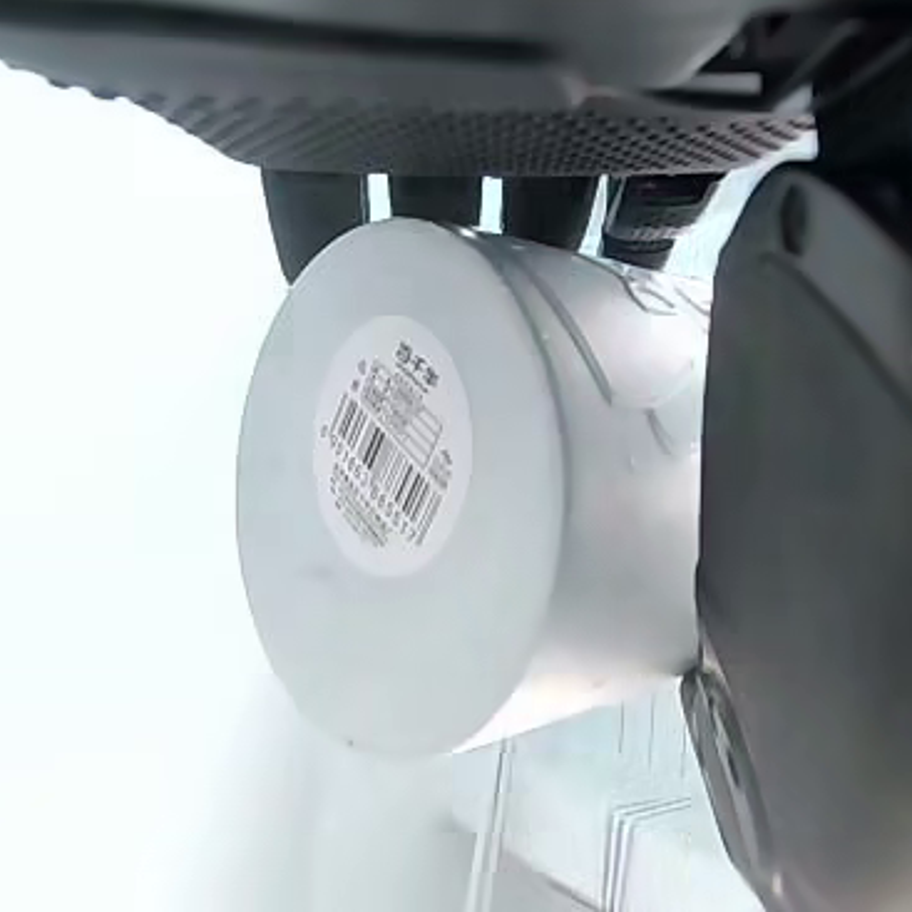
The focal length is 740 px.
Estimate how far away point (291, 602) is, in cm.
10.4
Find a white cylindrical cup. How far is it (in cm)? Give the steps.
Pixel: (470, 451)
Edge pixels: (460, 746), (479, 237)
Apparent size = √((479 − 460)² + (746 − 237)²) = 509 px
Actual size ≈ 5.8 cm
Distance = focal length × actual size ÷ apparent size = 740 × 5.8 ÷ 509 = 8.4 cm
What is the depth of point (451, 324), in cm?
8.9
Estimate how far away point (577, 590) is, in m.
0.078
